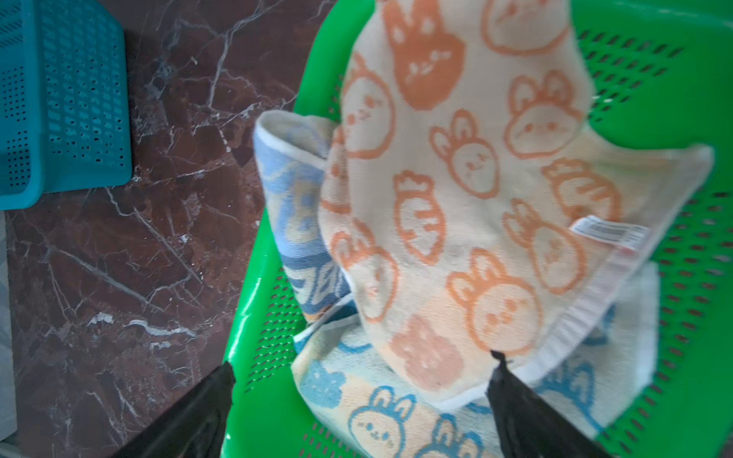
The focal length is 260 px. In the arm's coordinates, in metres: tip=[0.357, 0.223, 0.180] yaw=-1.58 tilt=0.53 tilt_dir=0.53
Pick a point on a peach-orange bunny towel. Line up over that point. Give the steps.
Peach-orange bunny towel: at (469, 163)
Where the gripper would land: (389, 309)
Offset right in the picture ≈ 0.053 m
Offset up in the picture ≈ 0.092 m
Picture right, in the arm's axes = (cos(yaw), sin(yaw)) = (cos(-1.58), sin(-1.58)) = (-0.009, -1.000)
Picture up, in the arm's axes = (-sin(yaw), cos(yaw)) = (1.000, -0.009)
Move = offset right × picture right + offset up × picture up = 0.053 × (-0.009, -1.000) + 0.092 × (1.000, -0.009) = (0.092, -0.054) m
Target = tip + move = (0.357, 0.223) + (0.092, -0.054) = (0.449, 0.169) m
Length of the move = √(0.092² + (-0.054)²) = 0.107 m
Already lined up (within 0.02 m)? 0.107 ≥ 0.02, so no
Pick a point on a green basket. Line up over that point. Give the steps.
Green basket: at (655, 46)
Where the gripper would land: (389, 309)
Offset right in the picture ≈ 0.144 m
Offset up in the picture ≈ 0.143 m
Picture right, in the arm's axes = (cos(yaw), sin(yaw)) = (cos(-1.58), sin(-1.58)) = (-0.009, -1.000)
Picture up, in the arm's axes = (-sin(yaw), cos(yaw)) = (1.000, -0.009)
Move = offset right × picture right + offset up × picture up = 0.144 × (-0.009, -1.000) + 0.143 × (1.000, -0.009) = (0.142, -0.145) m
Target = tip + move = (0.357, 0.223) + (0.142, -0.145) = (0.499, 0.078) m
Length of the move = √(0.142² + (-0.145)²) = 0.203 m
Already lined up (within 0.02 m)? 0.203 ≥ 0.02, so no
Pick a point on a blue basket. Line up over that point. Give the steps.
Blue basket: at (65, 116)
Where the gripper would land: (389, 309)
Offset right in the picture ≈ -0.324 m
Offset up in the picture ≈ 0.156 m
Picture right, in the arm's axes = (cos(yaw), sin(yaw)) = (cos(-1.58), sin(-1.58)) = (-0.009, -1.000)
Picture up, in the arm's axes = (-sin(yaw), cos(yaw)) = (1.000, -0.009)
Move = offset right × picture right + offset up × picture up = -0.324 × (-0.009, -1.000) + 0.156 × (1.000, -0.009) = (0.159, 0.323) m
Target = tip + move = (0.357, 0.223) + (0.159, 0.323) = (0.516, 0.546) m
Length of the move = √(0.159² + 0.323²) = 0.360 m
Already lined up (within 0.02 m)? 0.360 ≥ 0.02, so no
